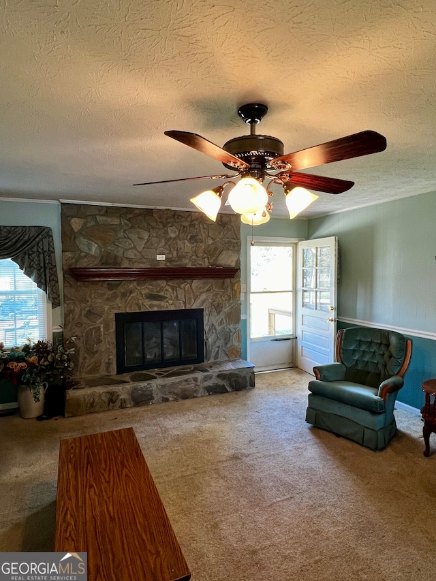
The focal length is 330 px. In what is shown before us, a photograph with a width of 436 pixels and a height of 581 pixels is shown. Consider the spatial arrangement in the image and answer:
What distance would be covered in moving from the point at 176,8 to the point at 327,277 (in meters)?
4.07

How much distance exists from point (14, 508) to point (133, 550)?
1379mm

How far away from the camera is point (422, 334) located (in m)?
3.64

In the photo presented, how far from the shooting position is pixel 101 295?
13.7ft

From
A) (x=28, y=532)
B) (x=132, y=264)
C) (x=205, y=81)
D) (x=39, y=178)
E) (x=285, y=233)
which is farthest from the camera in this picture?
(x=285, y=233)

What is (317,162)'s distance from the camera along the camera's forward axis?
161 cm

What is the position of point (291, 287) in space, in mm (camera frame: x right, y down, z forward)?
(1220, -57, 5535)

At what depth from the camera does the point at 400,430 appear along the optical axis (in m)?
3.31

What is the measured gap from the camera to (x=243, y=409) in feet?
12.6

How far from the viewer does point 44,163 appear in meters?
2.55

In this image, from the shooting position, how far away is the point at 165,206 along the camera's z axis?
14.5 feet

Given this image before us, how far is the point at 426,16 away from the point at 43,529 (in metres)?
3.14

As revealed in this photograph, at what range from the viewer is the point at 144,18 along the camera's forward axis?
1.08m

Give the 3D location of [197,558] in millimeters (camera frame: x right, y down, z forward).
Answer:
(-113, 1505, 1862)

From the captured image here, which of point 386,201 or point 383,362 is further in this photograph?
point 386,201

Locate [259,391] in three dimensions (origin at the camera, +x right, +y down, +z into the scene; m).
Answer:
(0.55, 1.35, 4.41)

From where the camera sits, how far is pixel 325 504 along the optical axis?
7.50 feet

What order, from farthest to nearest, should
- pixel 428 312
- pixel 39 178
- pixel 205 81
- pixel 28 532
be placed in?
pixel 428 312 → pixel 39 178 → pixel 28 532 → pixel 205 81

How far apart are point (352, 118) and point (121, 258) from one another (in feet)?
10.4

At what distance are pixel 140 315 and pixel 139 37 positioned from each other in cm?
352

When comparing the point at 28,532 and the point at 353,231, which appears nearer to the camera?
the point at 28,532

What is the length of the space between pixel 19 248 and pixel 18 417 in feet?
6.18

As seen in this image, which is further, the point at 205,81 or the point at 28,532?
the point at 28,532
